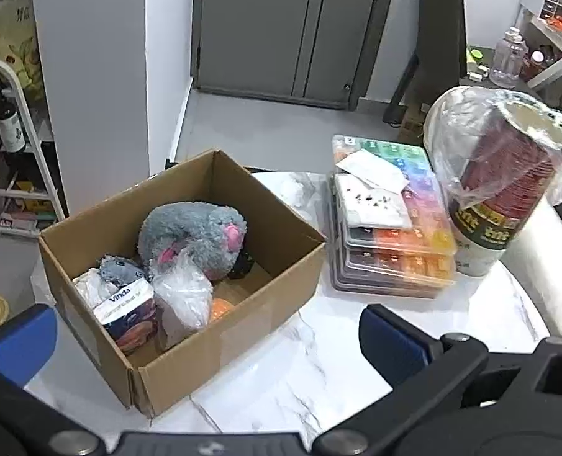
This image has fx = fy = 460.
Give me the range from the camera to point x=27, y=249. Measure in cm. 125.2 cm, roughly.
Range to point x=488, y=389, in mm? Roughly 88 mm.
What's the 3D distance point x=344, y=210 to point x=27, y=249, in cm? Approximately 113.3 cm.
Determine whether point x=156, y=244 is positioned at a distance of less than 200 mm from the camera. no
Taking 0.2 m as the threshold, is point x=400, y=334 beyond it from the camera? no
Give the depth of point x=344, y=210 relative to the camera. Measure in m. It's 0.487 m away.
